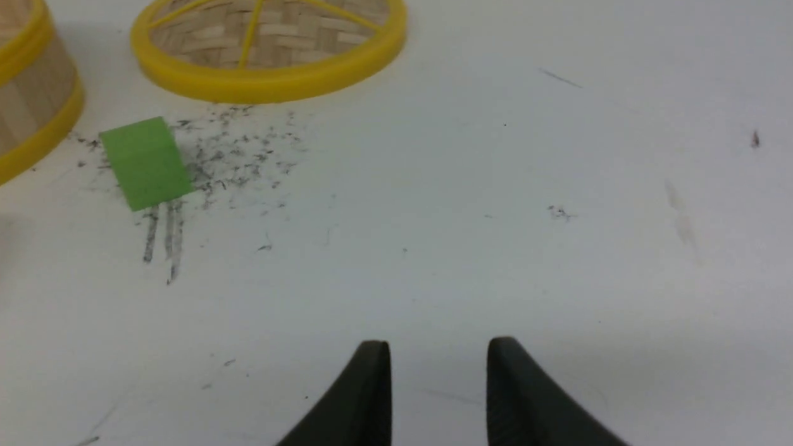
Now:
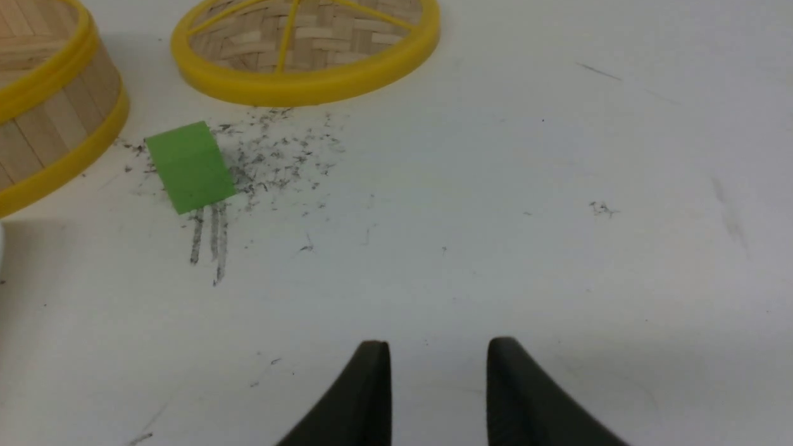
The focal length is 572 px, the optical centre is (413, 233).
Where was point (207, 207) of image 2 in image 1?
[163, 204]
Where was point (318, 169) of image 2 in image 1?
[278, 168]
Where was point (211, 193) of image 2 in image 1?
[167, 190]
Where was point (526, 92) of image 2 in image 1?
[490, 96]
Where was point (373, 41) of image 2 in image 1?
[338, 40]
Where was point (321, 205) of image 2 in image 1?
[281, 204]
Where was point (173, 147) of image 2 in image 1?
[128, 142]
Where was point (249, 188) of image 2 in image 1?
[207, 185]
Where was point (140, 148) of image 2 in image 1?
[95, 143]
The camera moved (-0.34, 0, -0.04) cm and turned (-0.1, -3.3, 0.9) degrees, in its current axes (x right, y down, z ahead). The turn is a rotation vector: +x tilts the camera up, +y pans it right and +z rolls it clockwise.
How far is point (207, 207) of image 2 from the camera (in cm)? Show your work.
Match in image 1: (163, 204)
Lens distortion: small
Corrected for the turn = (163, 204) rotated by (0.1, 3.3, -0.9) degrees = (201, 207)
Shift in x = 201 - 207 = -6 px, too small to triangulate
Estimated depth ≈ 33.5 cm
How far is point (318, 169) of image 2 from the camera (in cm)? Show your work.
Match in image 1: (278, 168)
Lens distortion: small
Corrected for the turn = (278, 168) rotated by (0.1, 3.3, -0.9) degrees = (311, 170)
Shift in x = 311 - 318 = -7 px, too small to triangulate
Estimated depth ≈ 35.5 cm
